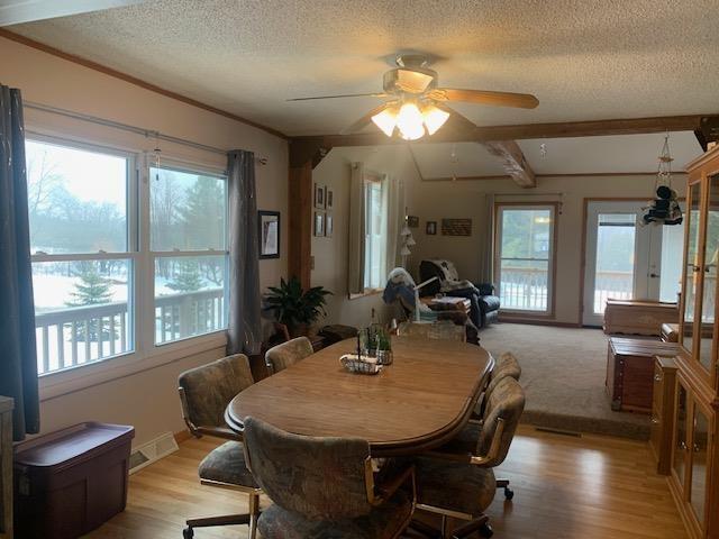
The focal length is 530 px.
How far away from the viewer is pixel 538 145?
7008 millimetres

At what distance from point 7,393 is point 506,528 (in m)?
2.41

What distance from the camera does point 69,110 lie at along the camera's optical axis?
276 centimetres

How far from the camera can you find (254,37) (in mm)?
2451

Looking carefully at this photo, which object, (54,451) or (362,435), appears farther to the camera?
(54,451)

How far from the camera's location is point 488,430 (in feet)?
6.87

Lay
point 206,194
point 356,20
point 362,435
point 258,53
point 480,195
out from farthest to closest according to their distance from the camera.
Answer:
point 480,195 > point 206,194 > point 258,53 > point 356,20 > point 362,435

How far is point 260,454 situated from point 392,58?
1997 millimetres

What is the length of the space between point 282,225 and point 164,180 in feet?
4.94

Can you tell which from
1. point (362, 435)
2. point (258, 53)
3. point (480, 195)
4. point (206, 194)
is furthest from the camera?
point (480, 195)

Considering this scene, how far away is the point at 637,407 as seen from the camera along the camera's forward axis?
13.2 feet

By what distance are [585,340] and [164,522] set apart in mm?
5914

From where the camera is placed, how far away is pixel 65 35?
8.11 feet

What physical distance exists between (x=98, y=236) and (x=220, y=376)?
1210mm

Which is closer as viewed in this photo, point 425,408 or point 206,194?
point 425,408

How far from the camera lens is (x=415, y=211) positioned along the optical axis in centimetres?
886

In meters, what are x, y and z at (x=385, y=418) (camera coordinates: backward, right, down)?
(-1.98, 0.10, 0.56)

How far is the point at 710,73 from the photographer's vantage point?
283cm

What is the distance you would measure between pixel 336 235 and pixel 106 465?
3647 millimetres

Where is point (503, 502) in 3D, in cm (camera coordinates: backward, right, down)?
(-285, 78, 126)

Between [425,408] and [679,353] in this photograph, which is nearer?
[425,408]

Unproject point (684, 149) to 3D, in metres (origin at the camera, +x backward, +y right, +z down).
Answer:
(-6.86, 4.22, -1.55)

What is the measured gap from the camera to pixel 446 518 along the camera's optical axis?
220cm
